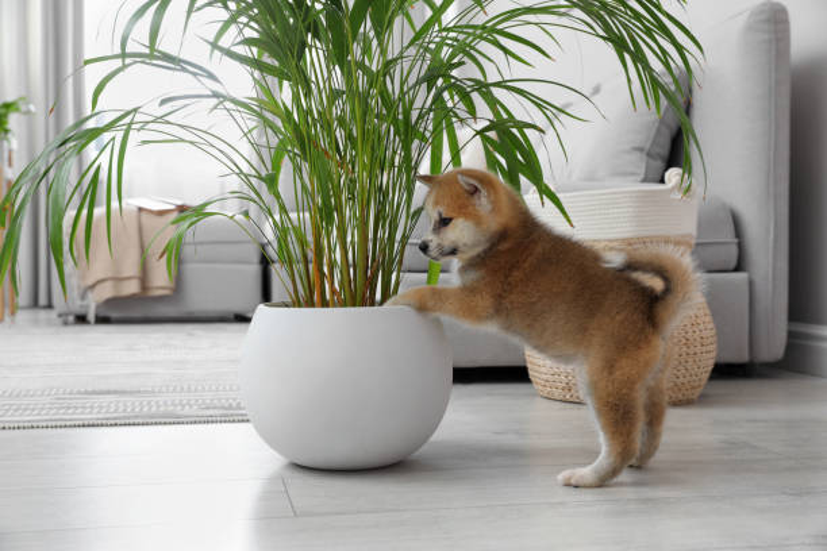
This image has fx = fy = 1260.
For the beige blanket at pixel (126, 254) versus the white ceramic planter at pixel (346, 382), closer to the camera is the white ceramic planter.
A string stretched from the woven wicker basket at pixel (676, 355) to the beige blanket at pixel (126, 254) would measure 2.29 m.
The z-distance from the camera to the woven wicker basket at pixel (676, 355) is 2.26 m.
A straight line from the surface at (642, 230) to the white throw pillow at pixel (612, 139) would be 0.62 m long.
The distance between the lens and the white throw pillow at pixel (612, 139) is 2.90 m.
